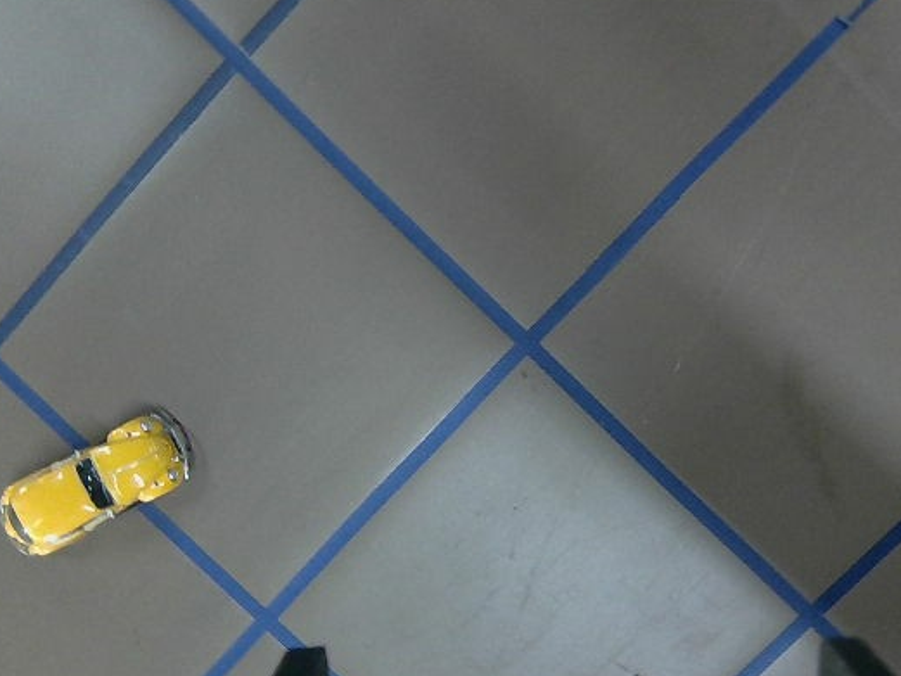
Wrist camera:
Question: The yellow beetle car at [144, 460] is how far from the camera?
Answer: 476 mm

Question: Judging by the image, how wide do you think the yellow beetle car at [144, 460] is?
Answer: 43 mm

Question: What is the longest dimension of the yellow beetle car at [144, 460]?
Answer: 119 mm

